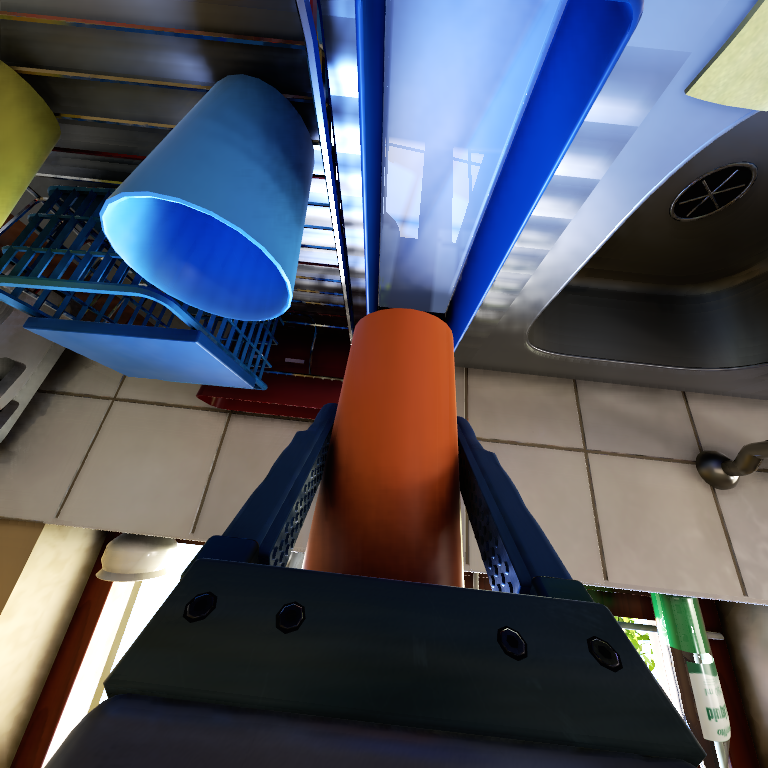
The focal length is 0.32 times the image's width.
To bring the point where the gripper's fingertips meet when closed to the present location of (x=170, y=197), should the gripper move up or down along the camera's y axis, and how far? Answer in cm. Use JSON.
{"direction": "up", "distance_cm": 10.0}

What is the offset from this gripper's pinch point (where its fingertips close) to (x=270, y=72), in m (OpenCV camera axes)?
(-0.079, -0.223, 0.016)

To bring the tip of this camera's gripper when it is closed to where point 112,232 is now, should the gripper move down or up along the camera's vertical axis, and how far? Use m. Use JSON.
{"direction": "up", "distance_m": 0.098}

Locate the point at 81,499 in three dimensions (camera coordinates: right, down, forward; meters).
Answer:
(-0.468, 0.179, 0.437)

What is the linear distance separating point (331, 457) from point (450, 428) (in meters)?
0.05

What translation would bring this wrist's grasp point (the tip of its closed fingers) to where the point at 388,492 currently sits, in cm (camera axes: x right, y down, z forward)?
(-0.4, 1.6, -6.5)

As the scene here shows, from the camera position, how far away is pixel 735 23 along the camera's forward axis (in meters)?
0.15

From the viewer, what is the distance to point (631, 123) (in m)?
0.19

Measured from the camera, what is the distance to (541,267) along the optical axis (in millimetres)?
305

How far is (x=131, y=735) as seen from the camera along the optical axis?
0.03 m

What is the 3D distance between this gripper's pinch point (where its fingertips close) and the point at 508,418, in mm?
408

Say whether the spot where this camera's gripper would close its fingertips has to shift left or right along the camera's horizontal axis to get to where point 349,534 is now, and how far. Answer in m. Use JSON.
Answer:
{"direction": "left", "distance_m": 0.018}

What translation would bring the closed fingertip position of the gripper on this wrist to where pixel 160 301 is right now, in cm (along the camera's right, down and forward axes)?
(-17.1, -8.4, 4.3)

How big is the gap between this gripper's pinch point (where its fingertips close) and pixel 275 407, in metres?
0.38

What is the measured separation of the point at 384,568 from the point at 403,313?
0.339 feet

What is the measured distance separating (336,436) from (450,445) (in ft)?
0.16

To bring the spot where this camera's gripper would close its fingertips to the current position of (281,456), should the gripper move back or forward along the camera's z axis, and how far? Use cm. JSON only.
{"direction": "back", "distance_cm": 5.9}

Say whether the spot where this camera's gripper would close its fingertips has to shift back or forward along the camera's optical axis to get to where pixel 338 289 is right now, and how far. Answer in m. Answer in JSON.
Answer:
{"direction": "forward", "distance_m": 0.203}

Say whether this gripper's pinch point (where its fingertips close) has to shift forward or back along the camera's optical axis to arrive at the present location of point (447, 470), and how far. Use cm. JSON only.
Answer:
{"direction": "back", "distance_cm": 5.3}

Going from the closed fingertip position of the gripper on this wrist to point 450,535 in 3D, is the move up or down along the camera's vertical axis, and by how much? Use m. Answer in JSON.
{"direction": "down", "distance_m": 0.033}
